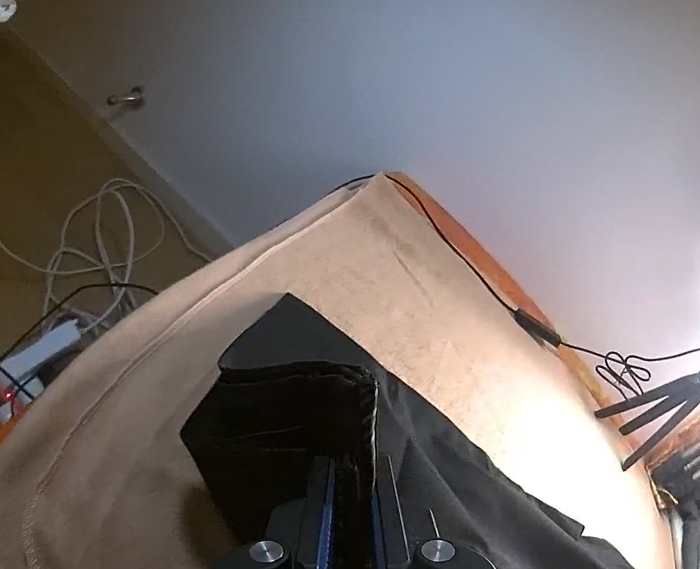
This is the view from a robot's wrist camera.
Could you estimate how far the surface at x=226, y=333 is from the camera (cm)? Format: JSON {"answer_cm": 20.1}
Which lies at a shorter distance from the camera: the surface at x=297, y=153 or the surface at x=606, y=485? Format: JSON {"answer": "surface at x=606, y=485"}
Find the depth of the surface at x=163, y=117. [cm] Format: JSON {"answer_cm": 66.5}
Give an estimate of the distance between the surface at x=288, y=32 and the surface at x=386, y=298. [cm] Format: JSON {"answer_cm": 47.1}
Compute the depth difference, the surface at x=288, y=32 minus the surface at x=386, y=298. [cm] Format: JSON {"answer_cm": 24.7}
Checking: how far is the surface at x=432, y=254 from my camera right now (cm)? Format: JSON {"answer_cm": 40.6}
